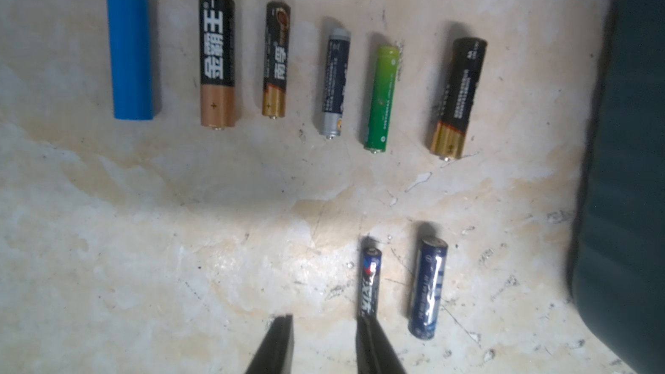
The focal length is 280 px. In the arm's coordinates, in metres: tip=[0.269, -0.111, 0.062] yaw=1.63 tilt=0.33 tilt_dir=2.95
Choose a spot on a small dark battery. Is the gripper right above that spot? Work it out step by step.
Small dark battery: at (372, 254)
Spot straight below the gripper: (324, 258)
Offset right in the image ≈ 0.023 m
Offset up in the image ≈ 0.005 m
Image right, in the arm's axes = (cos(yaw), sin(yaw)) = (cos(1.63), sin(1.63)) = (-0.059, 0.998)
Image up, in the arm's axes = (-sin(yaw), cos(yaw)) = (-0.998, -0.059)
Move = offset right * image right + offset up * image up = 0.023 * (-0.059, 0.998) + 0.005 * (-0.998, -0.059) = (-0.006, 0.023) m
New position = tip + move = (0.269, -0.111) + (-0.006, 0.023) = (0.263, -0.088) m
Length of the move = sqrt((-0.006)^2 + 0.023^2) = 0.024 m
Lined up (within 0.02 m)? 0.024 >= 0.02, so no
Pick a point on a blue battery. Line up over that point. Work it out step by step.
Blue battery: at (128, 25)
Spot straight below the gripper: (324, 258)
Offset right in the image ≈ -0.075 m
Offset up in the image ≈ 0.099 m
Image right, in the arm's axes = (cos(yaw), sin(yaw)) = (cos(1.63), sin(1.63)) = (-0.059, 0.998)
Image up, in the arm's axes = (-sin(yaw), cos(yaw)) = (-0.998, -0.059)
Move = offset right * image right + offset up * image up = -0.075 * (-0.059, 0.998) + 0.099 * (-0.998, -0.059) = (-0.094, -0.081) m
New position = tip + move = (0.269, -0.111) + (-0.094, -0.081) = (0.175, -0.192) m
Length of the move = sqrt((-0.094)^2 + (-0.081)^2) = 0.124 m
Already lined up (within 0.02 m)? 0.124 >= 0.02, so no
